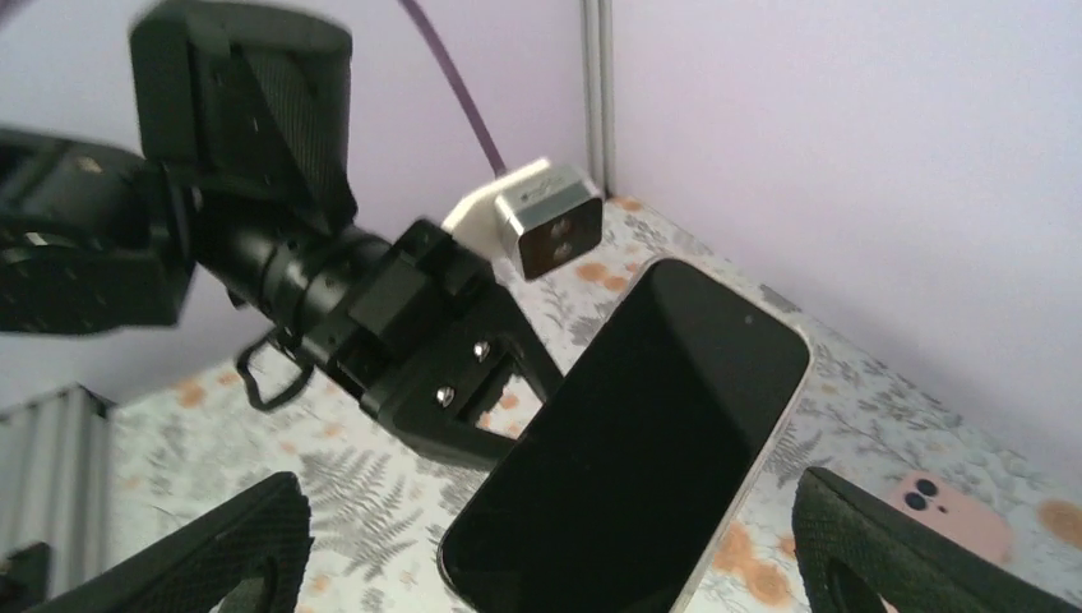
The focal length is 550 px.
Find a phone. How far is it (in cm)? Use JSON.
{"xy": [639, 436], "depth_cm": 18.9}
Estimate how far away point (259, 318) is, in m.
0.698
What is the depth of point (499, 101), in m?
0.703
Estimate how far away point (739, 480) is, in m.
0.186
